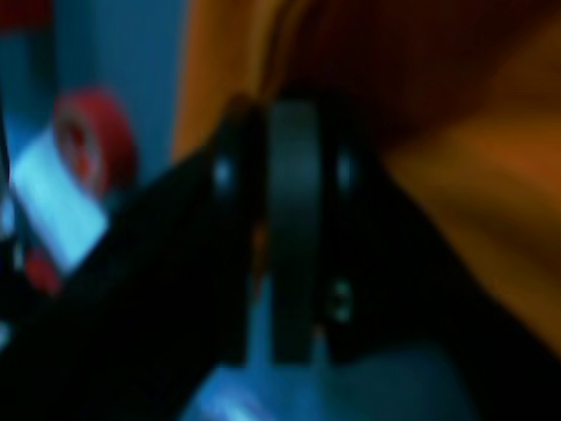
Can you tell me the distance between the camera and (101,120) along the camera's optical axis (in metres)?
0.267

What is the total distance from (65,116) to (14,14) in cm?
4.9

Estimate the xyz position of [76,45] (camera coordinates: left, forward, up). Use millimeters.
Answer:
(89, 275, 72)

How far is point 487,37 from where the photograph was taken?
0.400 feet

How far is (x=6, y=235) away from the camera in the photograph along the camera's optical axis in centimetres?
41.3

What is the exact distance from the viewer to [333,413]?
22.7cm

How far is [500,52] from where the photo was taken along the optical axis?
0.122 meters

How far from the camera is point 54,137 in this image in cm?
30.0

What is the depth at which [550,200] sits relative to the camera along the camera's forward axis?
121 millimetres

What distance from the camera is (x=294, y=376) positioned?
239 millimetres

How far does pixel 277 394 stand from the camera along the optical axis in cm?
25.4

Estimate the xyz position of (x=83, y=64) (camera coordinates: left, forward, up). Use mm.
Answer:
(87, 278, 65)

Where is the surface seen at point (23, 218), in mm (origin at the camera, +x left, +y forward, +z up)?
(160, 395, -5)
